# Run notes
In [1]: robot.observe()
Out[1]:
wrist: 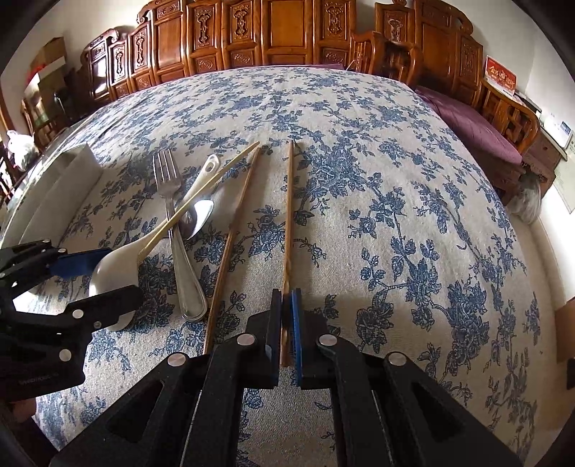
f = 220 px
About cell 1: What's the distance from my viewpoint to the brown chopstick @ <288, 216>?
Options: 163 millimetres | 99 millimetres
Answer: 163 millimetres
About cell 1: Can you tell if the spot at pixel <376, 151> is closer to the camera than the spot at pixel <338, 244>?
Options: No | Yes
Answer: No
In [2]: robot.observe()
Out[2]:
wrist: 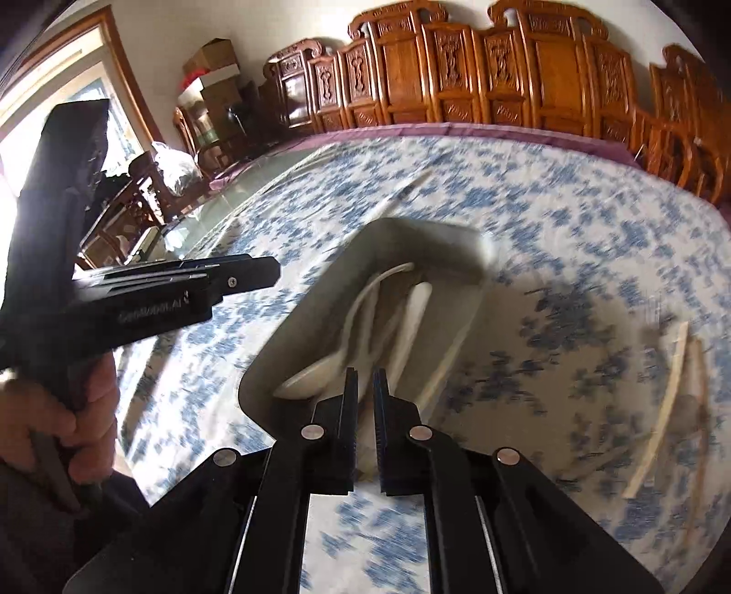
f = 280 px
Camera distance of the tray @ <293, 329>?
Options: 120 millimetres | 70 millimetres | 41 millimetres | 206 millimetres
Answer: 206 millimetres
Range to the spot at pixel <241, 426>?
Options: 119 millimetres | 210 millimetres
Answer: 210 millimetres
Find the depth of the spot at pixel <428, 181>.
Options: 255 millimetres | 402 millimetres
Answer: 402 millimetres
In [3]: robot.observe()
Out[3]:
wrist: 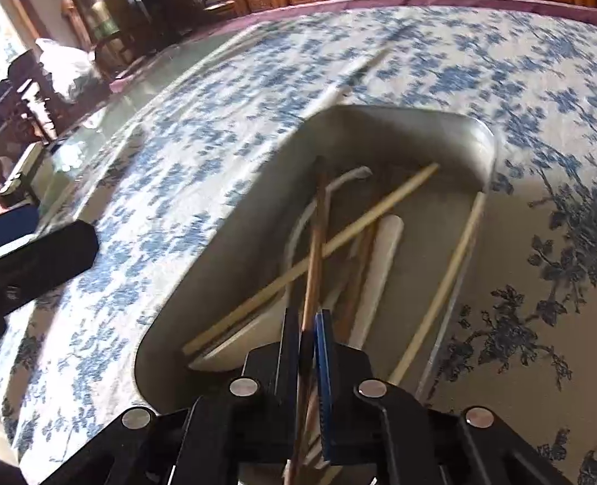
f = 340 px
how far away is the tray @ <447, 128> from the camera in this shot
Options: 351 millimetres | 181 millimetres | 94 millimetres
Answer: 181 millimetres
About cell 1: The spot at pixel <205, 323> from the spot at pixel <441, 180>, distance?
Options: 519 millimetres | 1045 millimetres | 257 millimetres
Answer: 257 millimetres
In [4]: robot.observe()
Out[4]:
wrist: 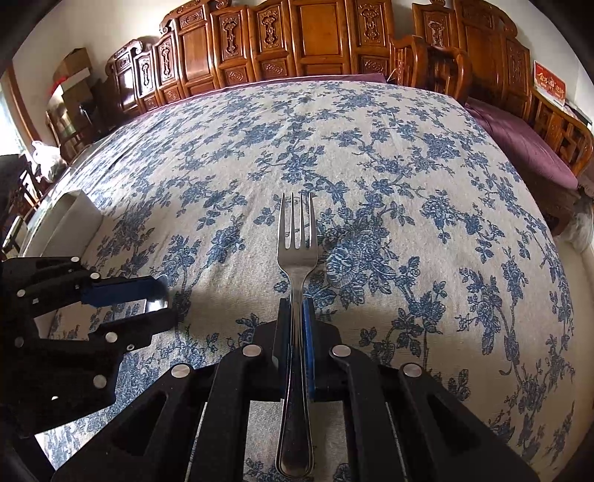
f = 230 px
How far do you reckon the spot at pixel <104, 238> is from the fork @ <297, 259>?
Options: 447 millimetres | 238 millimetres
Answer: 238 millimetres
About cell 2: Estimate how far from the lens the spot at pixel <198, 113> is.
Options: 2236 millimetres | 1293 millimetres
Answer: 1293 millimetres
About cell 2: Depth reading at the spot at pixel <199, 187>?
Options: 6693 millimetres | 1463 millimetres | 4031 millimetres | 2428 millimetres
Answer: 1463 millimetres
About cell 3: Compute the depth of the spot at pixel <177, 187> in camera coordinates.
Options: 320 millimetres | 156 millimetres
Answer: 320 millimetres
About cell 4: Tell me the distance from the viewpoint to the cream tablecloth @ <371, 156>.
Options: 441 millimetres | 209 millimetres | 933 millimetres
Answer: 209 millimetres
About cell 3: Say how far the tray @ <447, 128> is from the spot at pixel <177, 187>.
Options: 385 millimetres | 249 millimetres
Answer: 249 millimetres
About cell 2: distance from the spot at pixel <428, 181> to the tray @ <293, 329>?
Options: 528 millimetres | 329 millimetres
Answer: 329 millimetres
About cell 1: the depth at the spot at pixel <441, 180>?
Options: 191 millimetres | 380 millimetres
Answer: 191 millimetres
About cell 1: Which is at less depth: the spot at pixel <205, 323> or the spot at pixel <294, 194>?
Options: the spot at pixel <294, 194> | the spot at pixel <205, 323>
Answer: the spot at pixel <205, 323>
